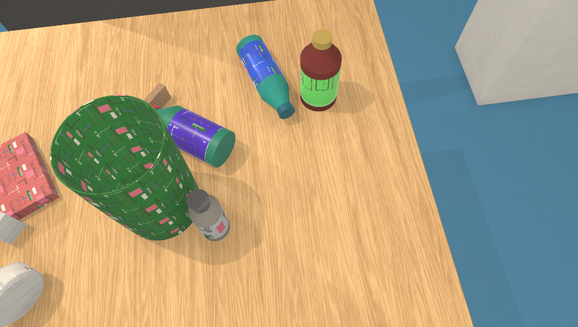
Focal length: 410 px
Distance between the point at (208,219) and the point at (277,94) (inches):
10 inches
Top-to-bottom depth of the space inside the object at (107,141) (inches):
8 inches
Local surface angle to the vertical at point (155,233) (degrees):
2 degrees
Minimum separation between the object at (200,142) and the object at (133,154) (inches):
1 inch
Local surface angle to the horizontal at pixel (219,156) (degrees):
90 degrees
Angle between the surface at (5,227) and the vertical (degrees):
0 degrees
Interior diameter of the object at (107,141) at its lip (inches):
5 inches
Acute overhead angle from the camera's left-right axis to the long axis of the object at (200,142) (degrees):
29 degrees
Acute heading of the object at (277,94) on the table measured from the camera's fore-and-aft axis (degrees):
22 degrees
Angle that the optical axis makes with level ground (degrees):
64 degrees
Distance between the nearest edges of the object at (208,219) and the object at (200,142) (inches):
3 inches
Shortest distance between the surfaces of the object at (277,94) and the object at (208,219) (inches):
8 inches
